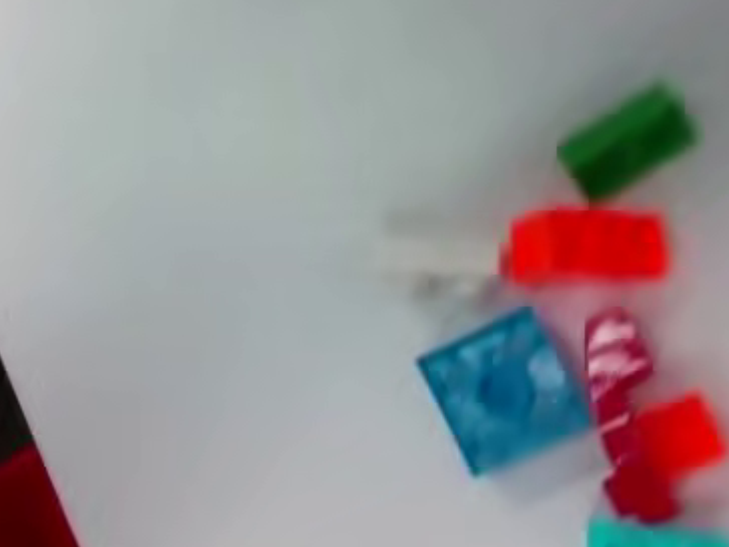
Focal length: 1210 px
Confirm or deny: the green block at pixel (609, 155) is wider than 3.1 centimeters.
No
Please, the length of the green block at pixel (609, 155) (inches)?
~1.2 inches
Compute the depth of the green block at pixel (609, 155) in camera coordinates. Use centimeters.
~30.2 centimeters
